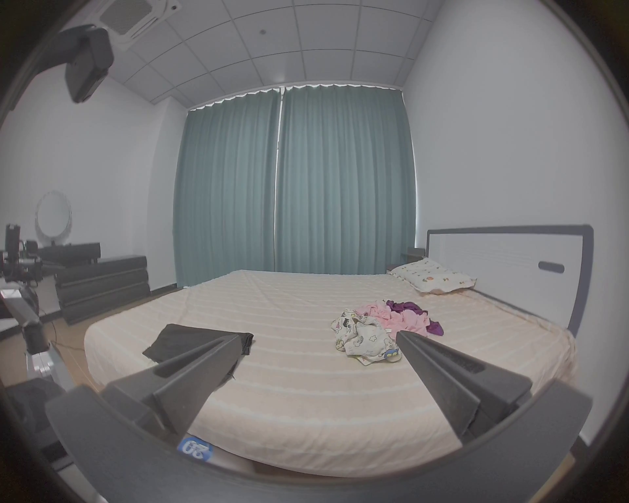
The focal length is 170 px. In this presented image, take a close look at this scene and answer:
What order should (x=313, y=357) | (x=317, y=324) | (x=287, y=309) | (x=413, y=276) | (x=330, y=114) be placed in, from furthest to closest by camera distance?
(x=330, y=114) > (x=413, y=276) > (x=287, y=309) > (x=317, y=324) > (x=313, y=357)

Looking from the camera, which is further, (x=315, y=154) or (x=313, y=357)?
(x=315, y=154)

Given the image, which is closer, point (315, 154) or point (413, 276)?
point (413, 276)

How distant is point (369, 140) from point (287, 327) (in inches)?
85.08

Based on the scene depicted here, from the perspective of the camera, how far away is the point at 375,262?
6.387ft

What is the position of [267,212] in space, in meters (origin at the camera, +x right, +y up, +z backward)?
(-0.557, 0.473, -1.973)

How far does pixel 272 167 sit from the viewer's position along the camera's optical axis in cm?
191.0

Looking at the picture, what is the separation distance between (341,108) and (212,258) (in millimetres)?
2608

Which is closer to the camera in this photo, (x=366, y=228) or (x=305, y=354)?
(x=305, y=354)

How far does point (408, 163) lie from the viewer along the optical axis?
177.7cm

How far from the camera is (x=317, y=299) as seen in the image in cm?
95.6

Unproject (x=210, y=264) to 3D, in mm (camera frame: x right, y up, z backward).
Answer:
(-1426, -177, -2106)

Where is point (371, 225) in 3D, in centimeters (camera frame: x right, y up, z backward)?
(66.3, 30.2, -190.6)

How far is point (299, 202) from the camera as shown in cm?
193.7

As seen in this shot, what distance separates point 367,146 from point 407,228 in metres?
1.100

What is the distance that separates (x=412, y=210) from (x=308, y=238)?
1.308m

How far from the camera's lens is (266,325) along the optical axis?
64.5cm

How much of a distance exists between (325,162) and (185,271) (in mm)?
2459

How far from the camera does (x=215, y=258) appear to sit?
2.088 metres

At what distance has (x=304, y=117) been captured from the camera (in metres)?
1.818

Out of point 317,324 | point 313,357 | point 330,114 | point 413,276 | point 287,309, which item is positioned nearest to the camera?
point 313,357

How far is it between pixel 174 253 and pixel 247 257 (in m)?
1.250

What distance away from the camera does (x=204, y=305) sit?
2.535 ft
